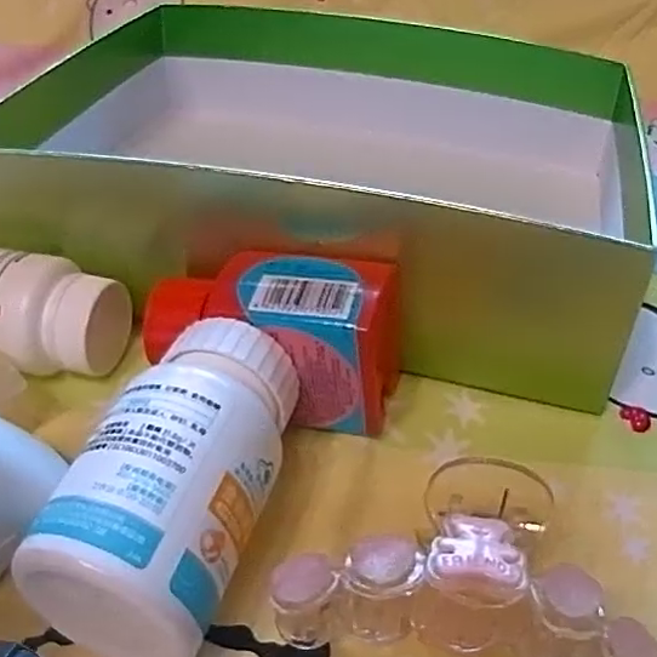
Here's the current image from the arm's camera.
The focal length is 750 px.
Input: Locate the plain white bottle and estimate the distance from the camera (metres). If it isn't there, say null.
Output: <13, 303>, 0.243 m
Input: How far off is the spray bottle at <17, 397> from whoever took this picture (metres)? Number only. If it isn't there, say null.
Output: null
Input: Tell me if the blue-label bottle at <161, 504> would slide into a 0.07 m opening without touching the sides. If it isn't there, say null.
Output: yes
Input: Where in the image can you see an open green box? If it isn't there, say null.
Output: <300, 232>
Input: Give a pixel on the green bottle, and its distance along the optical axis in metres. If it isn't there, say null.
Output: null
Input: Point to the orange bottle, then give the depth in metres. If it isn't there, say null.
Output: <300, 326>, 0.220 m
